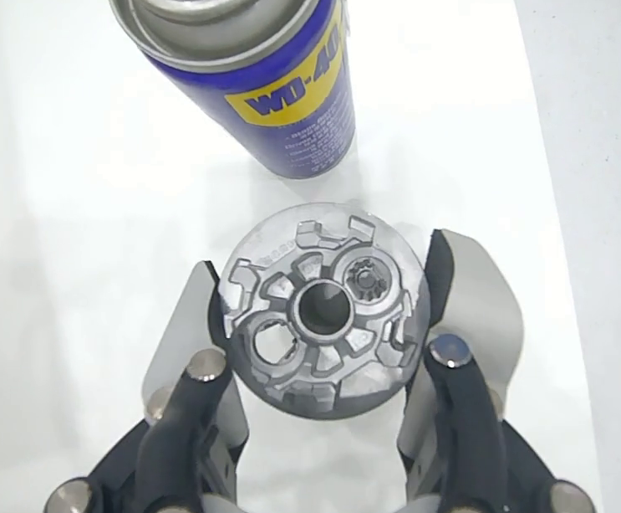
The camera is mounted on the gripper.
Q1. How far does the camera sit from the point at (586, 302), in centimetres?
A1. It's 69 centimetres away.

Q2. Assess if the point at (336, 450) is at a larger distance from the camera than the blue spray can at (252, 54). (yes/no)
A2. yes

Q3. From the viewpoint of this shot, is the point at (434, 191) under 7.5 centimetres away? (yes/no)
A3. no

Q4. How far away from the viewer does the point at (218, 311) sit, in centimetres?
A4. About 11 centimetres.

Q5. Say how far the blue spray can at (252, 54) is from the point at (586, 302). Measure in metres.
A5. About 0.81 metres, straight-line.

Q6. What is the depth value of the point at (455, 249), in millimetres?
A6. Close to 107 millimetres.

